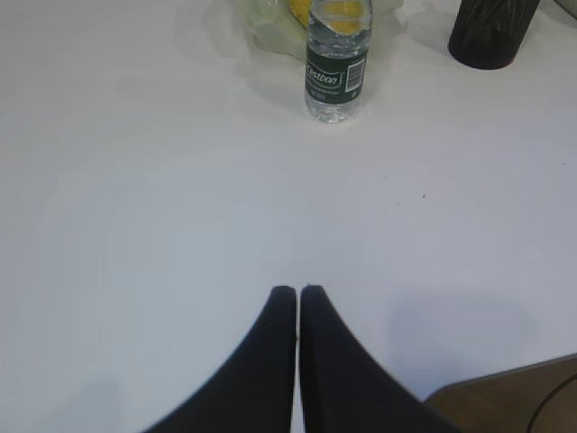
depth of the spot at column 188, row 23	0.595m.
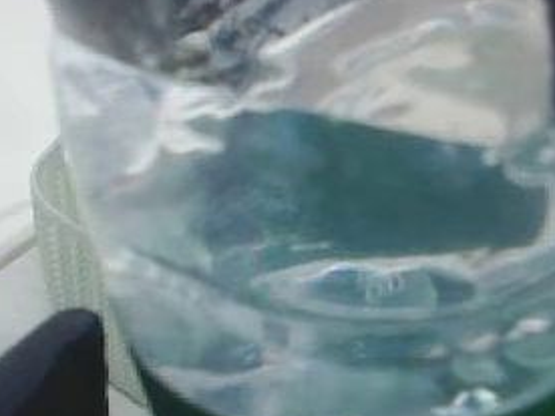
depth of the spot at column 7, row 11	0.715m.
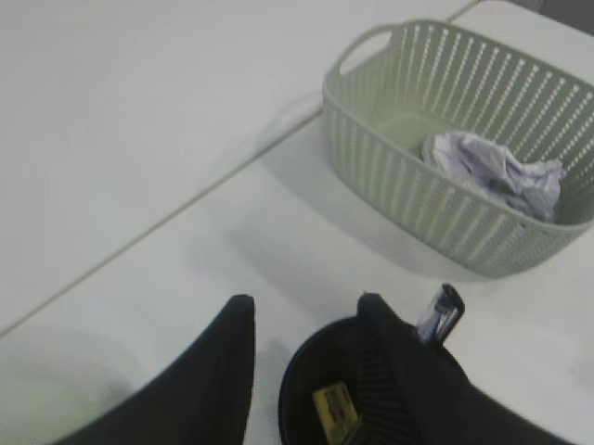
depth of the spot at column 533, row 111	0.383m.
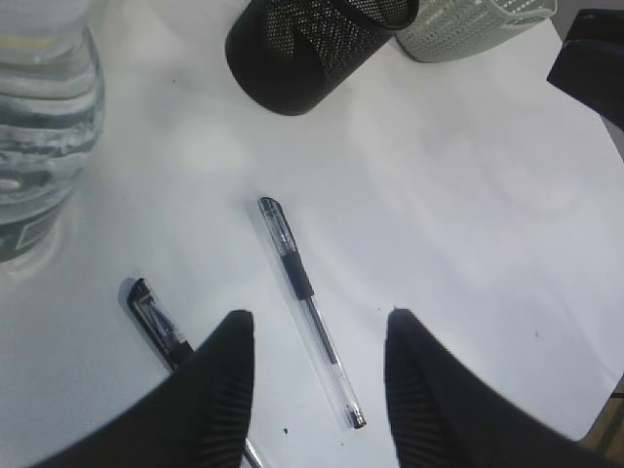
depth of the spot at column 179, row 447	0.065m.
